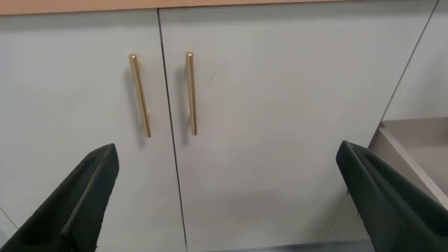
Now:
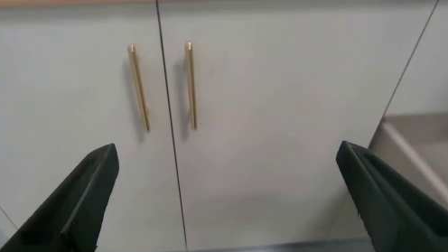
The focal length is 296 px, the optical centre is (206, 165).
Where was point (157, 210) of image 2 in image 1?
[158, 212]
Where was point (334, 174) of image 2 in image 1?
[333, 175]
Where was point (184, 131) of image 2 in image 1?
[185, 136]
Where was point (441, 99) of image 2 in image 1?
[438, 104]
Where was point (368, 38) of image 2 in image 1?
[365, 45]
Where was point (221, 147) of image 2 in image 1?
[221, 151]
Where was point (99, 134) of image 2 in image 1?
[99, 134]
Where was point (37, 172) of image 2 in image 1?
[39, 175]
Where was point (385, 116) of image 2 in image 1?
[382, 120]
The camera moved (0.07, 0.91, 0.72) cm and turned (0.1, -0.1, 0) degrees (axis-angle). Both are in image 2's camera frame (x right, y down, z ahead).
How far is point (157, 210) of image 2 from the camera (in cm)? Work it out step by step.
In image 1: (158, 212)
Lens distortion: small
Corrected for the turn = (158, 212) rotated by (-0.1, 0.1, 0) degrees = (159, 213)
Shift in y = 213 - 210 = 3 px, too small to triangulate
Estimated depth ≈ 69.0 cm
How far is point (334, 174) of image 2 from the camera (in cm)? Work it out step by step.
In image 1: (333, 175)
Lens distortion: small
Corrected for the turn = (333, 175) rotated by (-0.1, 0.1, 0) degrees = (334, 176)
Shift in y = 176 - 174 = 2 px, too small to triangulate
Estimated depth ≈ 67.1 cm
